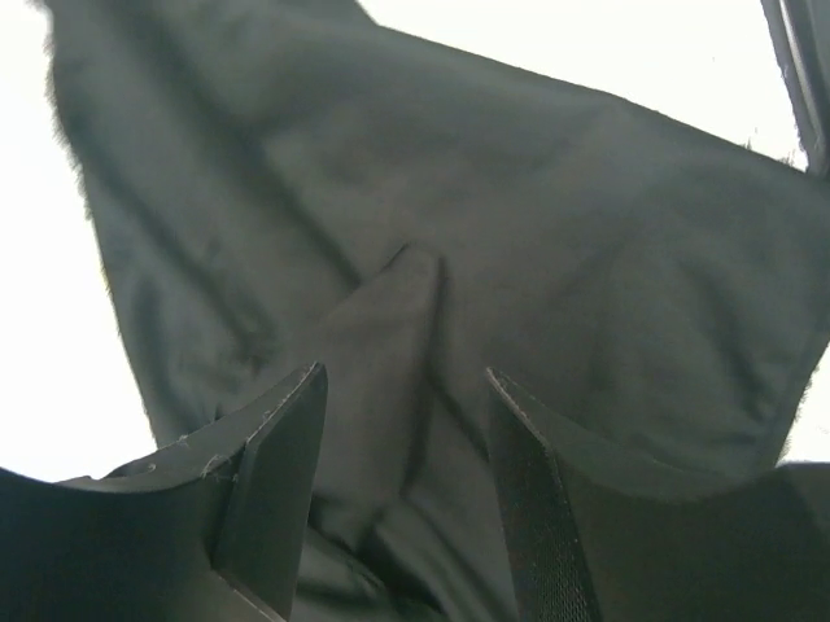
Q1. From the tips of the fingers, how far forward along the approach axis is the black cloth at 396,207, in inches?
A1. 4.1

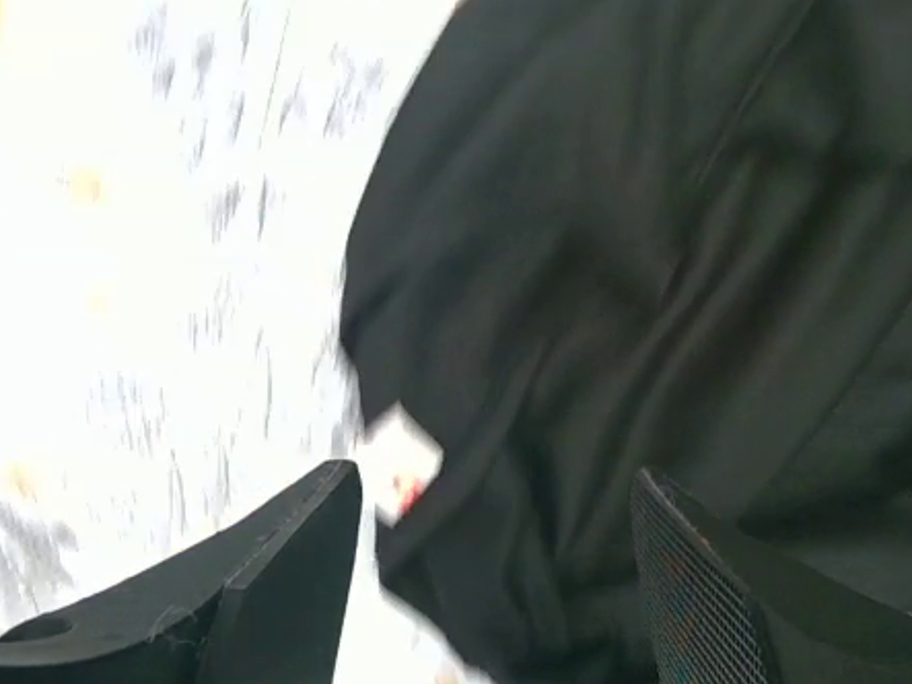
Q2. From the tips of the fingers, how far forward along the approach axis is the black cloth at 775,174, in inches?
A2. 5.5

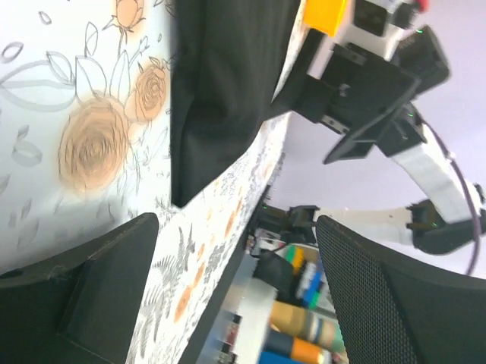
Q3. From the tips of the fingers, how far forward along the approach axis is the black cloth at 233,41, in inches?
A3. 2.9

